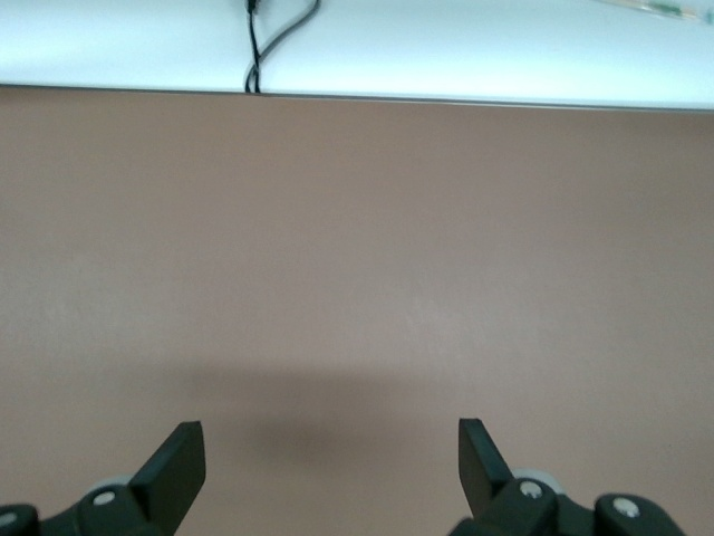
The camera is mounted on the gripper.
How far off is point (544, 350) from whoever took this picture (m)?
0.405 metres
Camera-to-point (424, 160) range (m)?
0.451 metres
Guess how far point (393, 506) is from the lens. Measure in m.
0.391 metres
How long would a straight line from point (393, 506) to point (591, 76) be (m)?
0.472 metres
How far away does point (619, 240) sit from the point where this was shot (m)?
0.419 metres
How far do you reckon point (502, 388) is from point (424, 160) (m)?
0.239 metres
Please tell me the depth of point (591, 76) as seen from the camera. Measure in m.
0.447 metres
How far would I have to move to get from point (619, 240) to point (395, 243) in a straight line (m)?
0.219 metres
